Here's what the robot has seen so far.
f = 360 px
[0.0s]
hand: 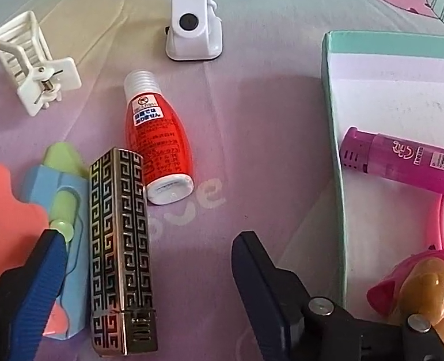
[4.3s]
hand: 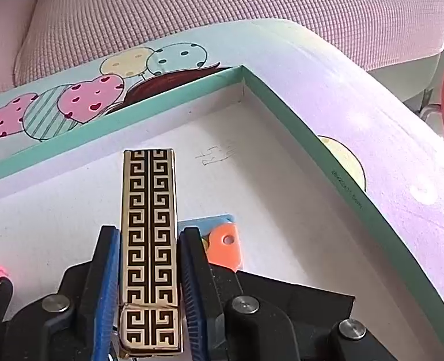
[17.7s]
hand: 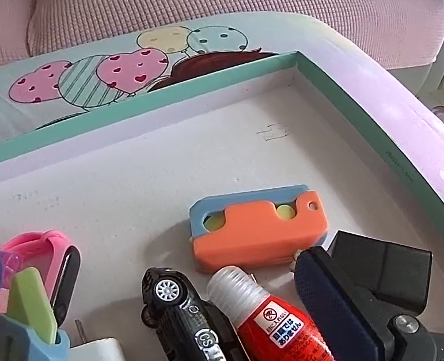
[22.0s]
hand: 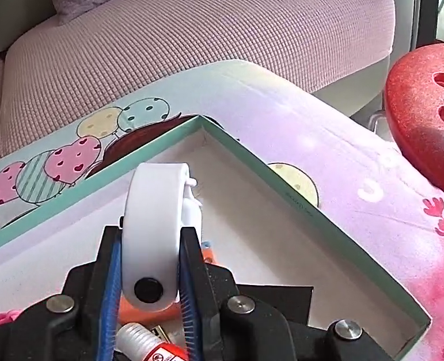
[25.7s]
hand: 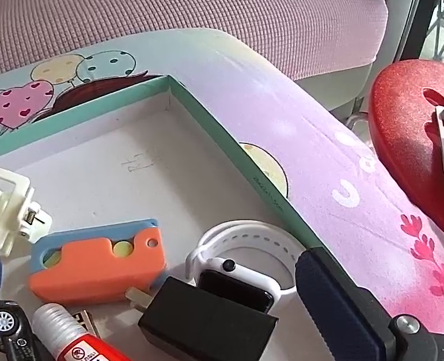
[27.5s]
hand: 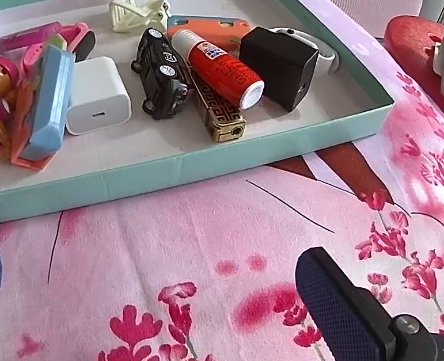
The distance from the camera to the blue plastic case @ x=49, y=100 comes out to 7 inches.
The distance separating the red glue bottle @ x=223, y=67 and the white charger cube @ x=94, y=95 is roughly 3 inches.
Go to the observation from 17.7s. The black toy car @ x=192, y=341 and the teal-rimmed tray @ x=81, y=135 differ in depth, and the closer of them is the black toy car.
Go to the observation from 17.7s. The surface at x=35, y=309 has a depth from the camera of 4 inches.
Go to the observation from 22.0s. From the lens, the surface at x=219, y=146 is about 11 inches away.
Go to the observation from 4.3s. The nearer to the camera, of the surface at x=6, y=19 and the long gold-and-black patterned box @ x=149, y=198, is the long gold-and-black patterned box @ x=149, y=198.
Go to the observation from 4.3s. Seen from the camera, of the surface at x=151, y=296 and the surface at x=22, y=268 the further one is the surface at x=22, y=268.
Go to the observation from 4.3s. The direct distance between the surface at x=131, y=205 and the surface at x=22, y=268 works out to 5 inches.
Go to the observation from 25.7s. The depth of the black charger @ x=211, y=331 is 5 inches.
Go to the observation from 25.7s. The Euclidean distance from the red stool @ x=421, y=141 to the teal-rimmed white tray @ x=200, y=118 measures 8 inches.
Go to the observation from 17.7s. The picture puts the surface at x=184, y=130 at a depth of 9 inches.
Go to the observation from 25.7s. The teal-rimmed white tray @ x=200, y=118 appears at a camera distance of 9 inches.
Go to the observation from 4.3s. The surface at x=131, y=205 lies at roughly 5 inches from the camera.
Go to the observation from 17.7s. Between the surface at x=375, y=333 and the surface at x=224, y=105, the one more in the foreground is the surface at x=375, y=333.
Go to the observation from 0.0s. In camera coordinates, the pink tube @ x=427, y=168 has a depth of 5 inches.
